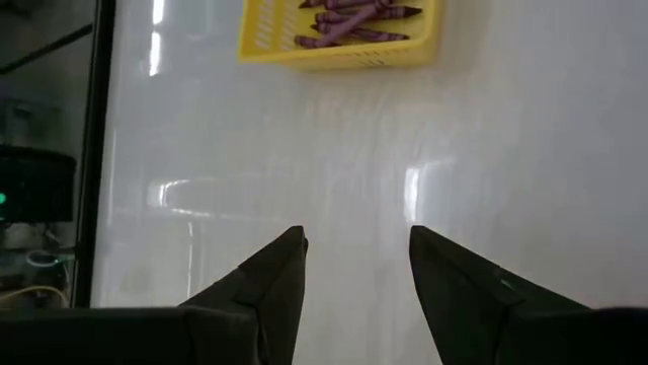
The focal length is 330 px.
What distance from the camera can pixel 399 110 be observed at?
0.777 feet

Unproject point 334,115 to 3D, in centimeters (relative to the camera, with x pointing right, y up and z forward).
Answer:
(0.6, 5.7, 26.4)

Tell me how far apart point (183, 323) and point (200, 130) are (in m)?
0.337

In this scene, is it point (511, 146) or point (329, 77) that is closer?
point (511, 146)

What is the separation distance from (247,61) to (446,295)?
0.718 feet

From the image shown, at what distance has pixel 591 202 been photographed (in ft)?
0.591

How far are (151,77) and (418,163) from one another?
341 millimetres

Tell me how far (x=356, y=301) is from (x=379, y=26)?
207mm

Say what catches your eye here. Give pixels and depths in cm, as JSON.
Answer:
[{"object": "yellow tray", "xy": [339, 35], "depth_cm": 25.4}]

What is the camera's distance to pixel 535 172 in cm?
19.4

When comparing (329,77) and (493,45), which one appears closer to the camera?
(493,45)

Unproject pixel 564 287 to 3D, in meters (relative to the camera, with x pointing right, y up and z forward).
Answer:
(0.135, -0.058, 0.184)

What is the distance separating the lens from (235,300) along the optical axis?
0.061m

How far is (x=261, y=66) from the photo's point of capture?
0.308 meters

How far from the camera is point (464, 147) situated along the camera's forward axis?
0.215 metres

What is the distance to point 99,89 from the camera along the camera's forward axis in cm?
45.6

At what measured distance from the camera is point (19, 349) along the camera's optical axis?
0.037 m
